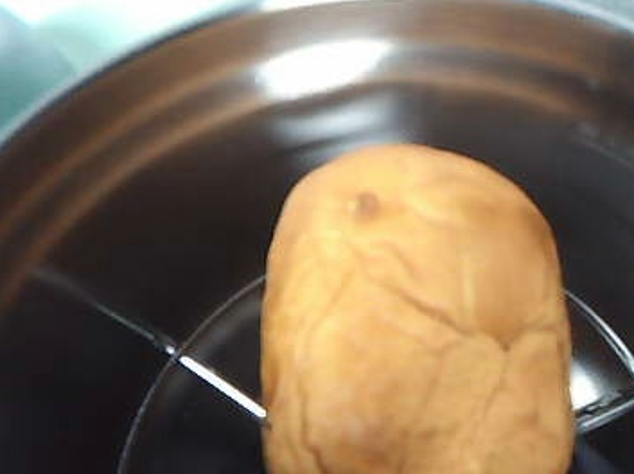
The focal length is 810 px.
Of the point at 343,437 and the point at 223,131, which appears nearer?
the point at 343,437

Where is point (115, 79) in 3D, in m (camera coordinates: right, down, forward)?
(-0.028, -0.022, 0.118)

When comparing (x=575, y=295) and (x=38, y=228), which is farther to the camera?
(x=575, y=295)

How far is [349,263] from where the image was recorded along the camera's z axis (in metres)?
0.11

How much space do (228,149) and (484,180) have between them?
4.1 cm

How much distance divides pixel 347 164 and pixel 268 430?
0.04m

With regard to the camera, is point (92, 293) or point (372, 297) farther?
point (92, 293)

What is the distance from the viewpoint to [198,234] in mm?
139

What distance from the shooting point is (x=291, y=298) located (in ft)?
0.36

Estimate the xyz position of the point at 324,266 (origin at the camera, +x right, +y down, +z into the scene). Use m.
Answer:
(0.001, 0.004, 0.109)

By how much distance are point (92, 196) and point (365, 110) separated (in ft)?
0.14

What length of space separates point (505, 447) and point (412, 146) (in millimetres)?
47

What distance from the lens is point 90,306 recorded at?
13.3cm

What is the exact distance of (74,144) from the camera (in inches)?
4.71

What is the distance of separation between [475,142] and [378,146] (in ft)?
0.06

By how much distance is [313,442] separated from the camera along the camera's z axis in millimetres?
98

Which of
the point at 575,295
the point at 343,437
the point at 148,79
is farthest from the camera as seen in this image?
the point at 575,295

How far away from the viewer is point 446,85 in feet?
0.41

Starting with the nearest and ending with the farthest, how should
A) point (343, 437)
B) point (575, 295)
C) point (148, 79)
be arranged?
point (343, 437) < point (148, 79) < point (575, 295)

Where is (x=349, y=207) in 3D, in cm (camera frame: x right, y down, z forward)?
(0.5, -0.4, 11.4)

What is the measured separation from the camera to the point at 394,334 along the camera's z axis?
0.339 ft

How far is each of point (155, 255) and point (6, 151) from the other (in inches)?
1.21

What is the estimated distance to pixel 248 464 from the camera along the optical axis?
0.364 feet
